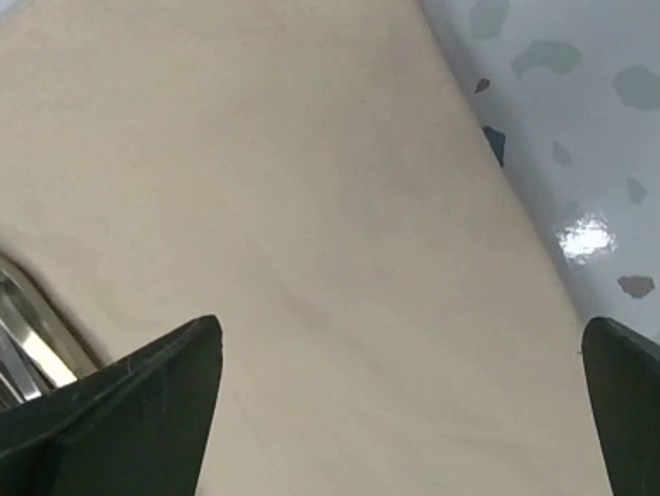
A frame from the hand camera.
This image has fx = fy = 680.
What's the distance from my viewpoint to the spot at <252, 352> (millimeters)? Return JSON.
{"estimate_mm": 267}
What is the distance between the camera and the spot at <321, 265> (millimeters)? Return JSON.
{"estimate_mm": 241}
Would the spot at <395, 108> be farther from the viewpoint than the spot at <412, 390>? Return JSON.
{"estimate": false}
So which is further, the spot at <462, 127> or the spot at <132, 184>? Return JSON.
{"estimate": "spot at <132, 184>"}
Guess how far the spot at <657, 131> is from the lens. (in millimeters) Return JSON.
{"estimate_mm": 188}
The spot at <252, 352> from the spot at <657, 131>, distance (millimeters)? Return JSON.
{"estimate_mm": 166}
How far is the spot at <395, 108> from the spot at <462, 127> (millimeters)? Return JSON.
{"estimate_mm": 22}
